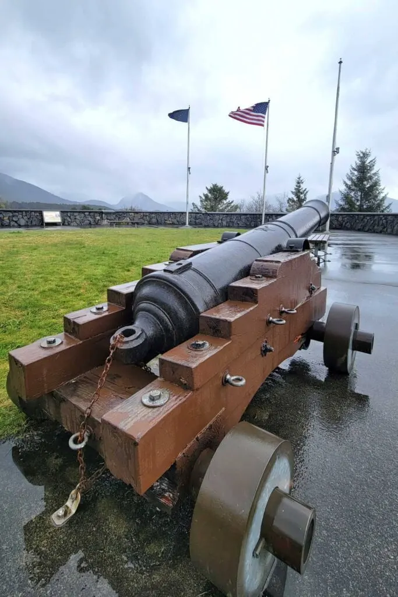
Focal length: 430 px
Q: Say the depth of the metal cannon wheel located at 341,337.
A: 109.7 in
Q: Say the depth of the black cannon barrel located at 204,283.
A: 90.4 in
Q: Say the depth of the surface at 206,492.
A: 71.7 in
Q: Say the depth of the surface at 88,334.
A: 92.3 in
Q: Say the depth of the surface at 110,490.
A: 84.8 in
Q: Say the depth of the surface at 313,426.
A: 98.4 in
